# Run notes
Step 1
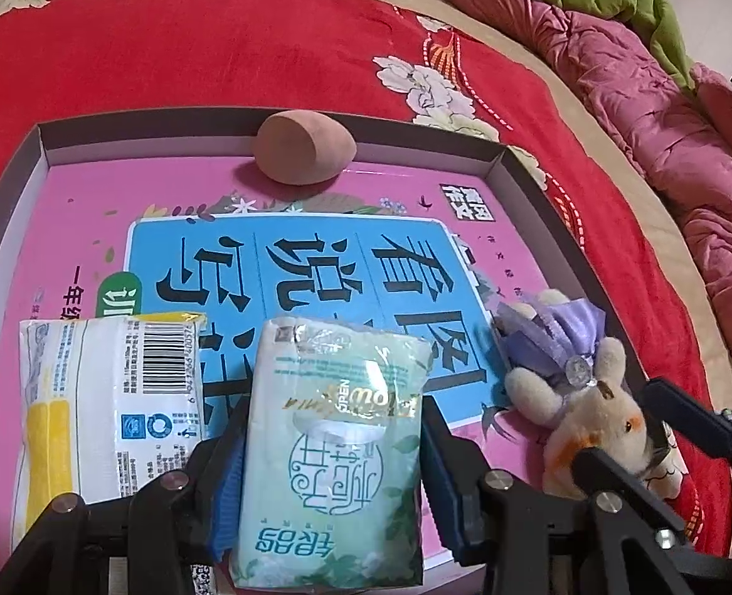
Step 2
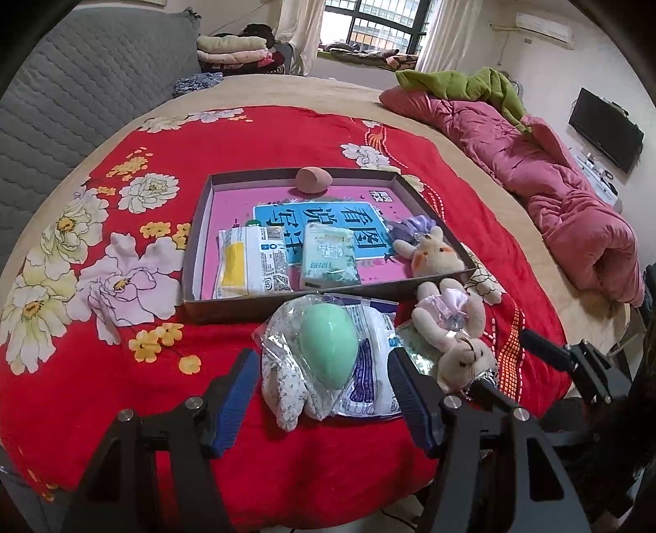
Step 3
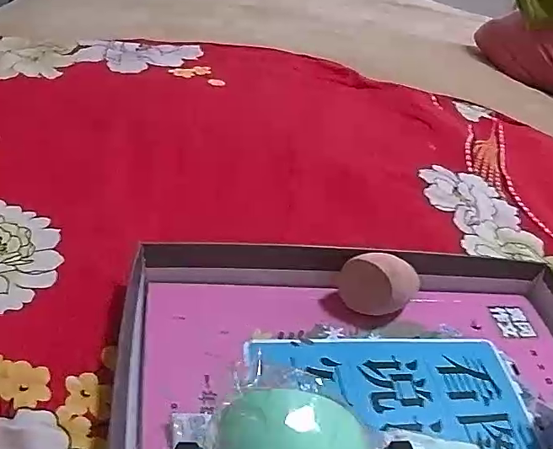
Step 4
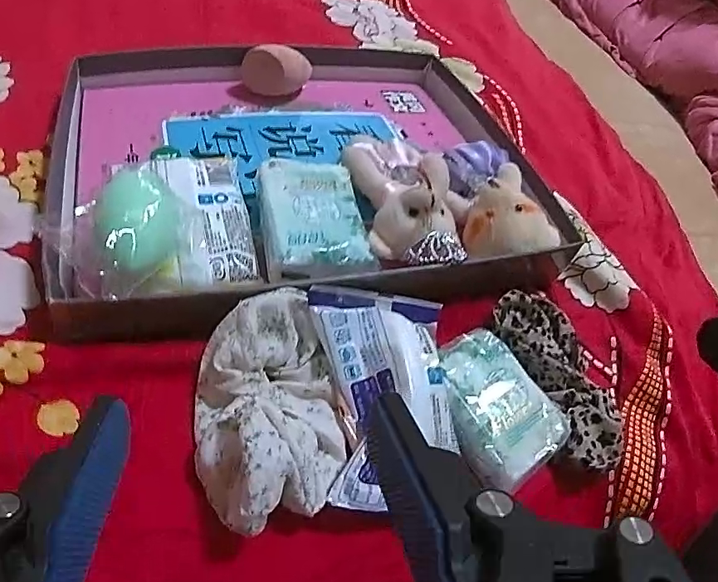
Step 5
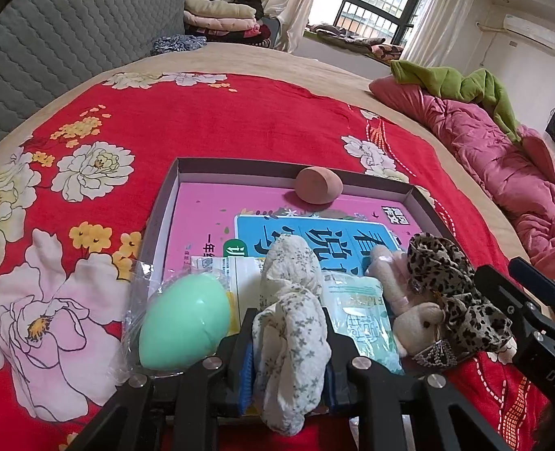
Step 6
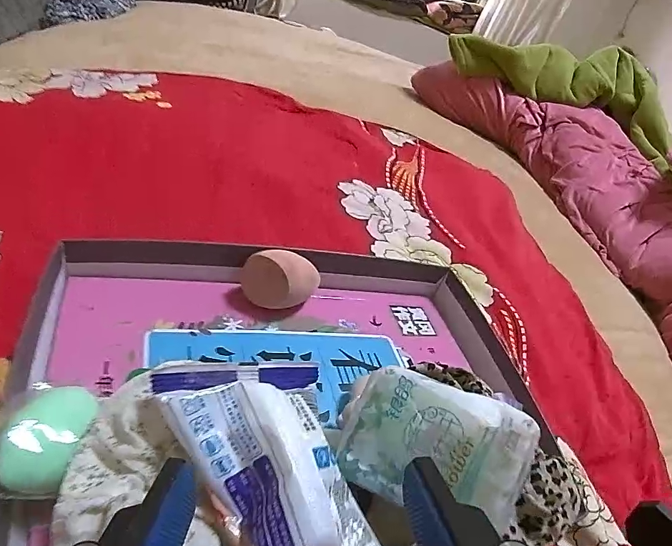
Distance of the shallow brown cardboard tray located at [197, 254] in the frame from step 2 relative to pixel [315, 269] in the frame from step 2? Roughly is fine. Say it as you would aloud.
Twelve centimetres
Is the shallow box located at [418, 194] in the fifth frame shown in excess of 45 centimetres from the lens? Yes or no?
No
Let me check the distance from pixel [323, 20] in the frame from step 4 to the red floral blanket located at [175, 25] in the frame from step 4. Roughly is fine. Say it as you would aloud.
Fifteen centimetres
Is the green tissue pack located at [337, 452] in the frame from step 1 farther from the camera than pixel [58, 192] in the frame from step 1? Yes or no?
No
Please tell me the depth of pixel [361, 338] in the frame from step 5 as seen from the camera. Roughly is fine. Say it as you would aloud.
Thirteen centimetres
